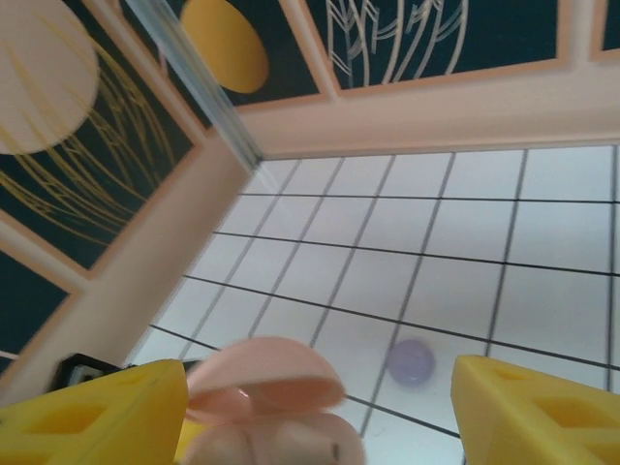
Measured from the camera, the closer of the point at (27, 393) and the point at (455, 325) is the point at (455, 325).
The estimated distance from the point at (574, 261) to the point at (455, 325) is 14.6cm.
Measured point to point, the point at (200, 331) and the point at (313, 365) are 52.8cm apart.
